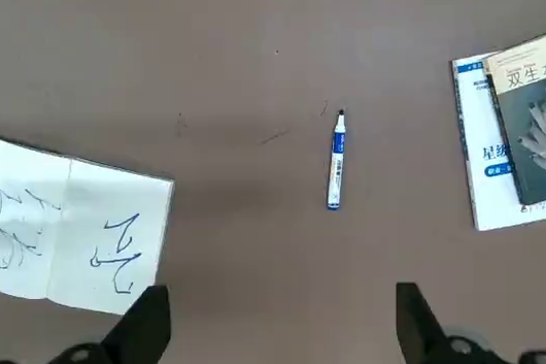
Q: If you swept your eyes down from the top edge of the picture, which of the page at (108, 245) or the slim blue-and-white marker at (340, 129) would you come to first?
A: the slim blue-and-white marker
Q: Seen from the camera, in which direction would pushing the page at (108, 245) sideways never bring it nearer to the slim blue-and-white marker at (340, 129): left or right?
A: left
Q: Suppose the slim blue-and-white marker at (340, 129) and the page at (108, 245) swapped spots. In the image, which side of the page at (108, 245) would the slim blue-and-white marker at (340, 129) then be on: right or left?
A: left
